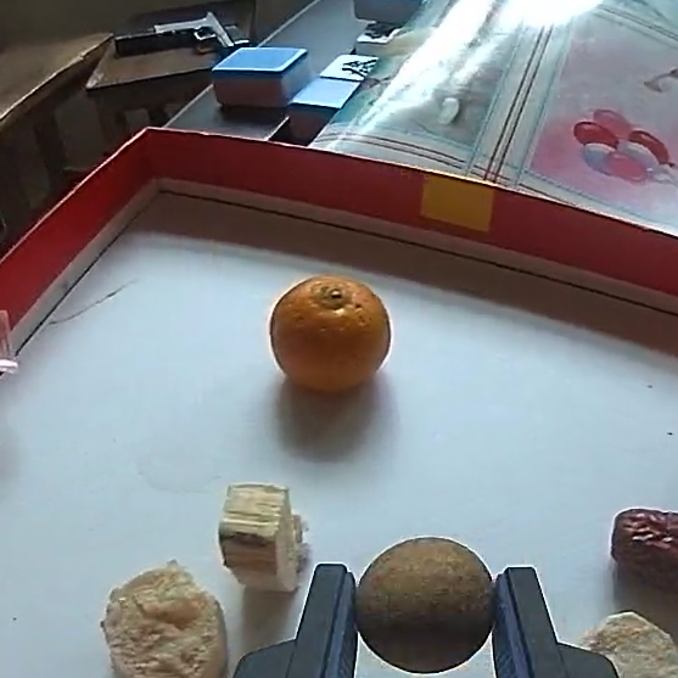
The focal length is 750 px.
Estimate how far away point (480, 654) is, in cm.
16.6
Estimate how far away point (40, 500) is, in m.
0.19
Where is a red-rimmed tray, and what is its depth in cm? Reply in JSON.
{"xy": [297, 156], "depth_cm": 25.2}
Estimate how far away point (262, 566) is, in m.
0.16
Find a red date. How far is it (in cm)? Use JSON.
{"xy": [668, 548], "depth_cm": 16.9}
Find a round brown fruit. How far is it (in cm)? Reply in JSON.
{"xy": [425, 603], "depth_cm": 11.2}
